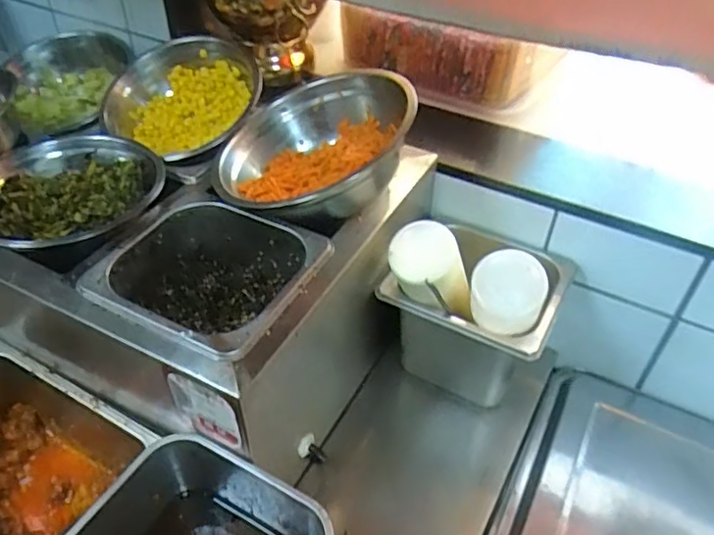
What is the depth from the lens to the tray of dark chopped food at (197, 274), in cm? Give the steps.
Opposite edges: (77, 289), (332, 246)
Actual span across the line of sight ≈ 24.1 cm
Span in pixels = √((332 - 77)² + (289 - 246)²) = 259 px
Focal length ≈ 610 px
Distance from the camera = focal length · actual span / span in pixels = 610 · 24.1 / 259 = 56.8 cm
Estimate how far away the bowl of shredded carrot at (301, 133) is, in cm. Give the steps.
Opposite edges: (216, 160), (399, 158)
Actual span across the line of sight ≈ 19.1 cm
Span in pixels = √((399 - 216)² + (160 - 158)²) = 183 px
Distance from the camera = focal length · actual span / span in pixels = 610 · 19.1 / 183 = 63.7 cm
